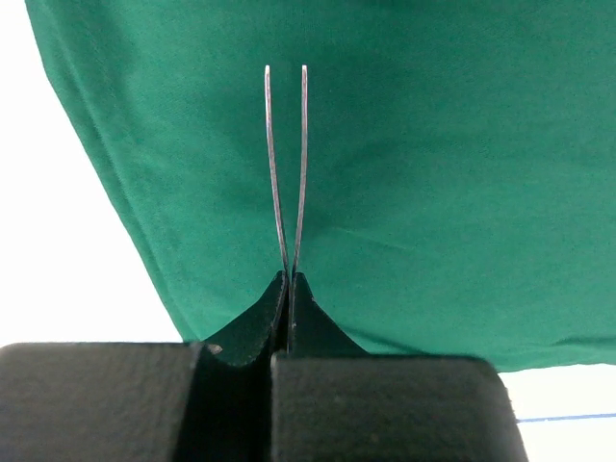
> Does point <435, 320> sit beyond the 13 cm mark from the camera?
Yes
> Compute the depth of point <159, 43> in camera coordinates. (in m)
0.104 m
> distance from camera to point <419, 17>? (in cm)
10.3 cm
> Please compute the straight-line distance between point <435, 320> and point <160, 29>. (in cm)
20.1 cm
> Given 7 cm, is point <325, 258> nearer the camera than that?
No
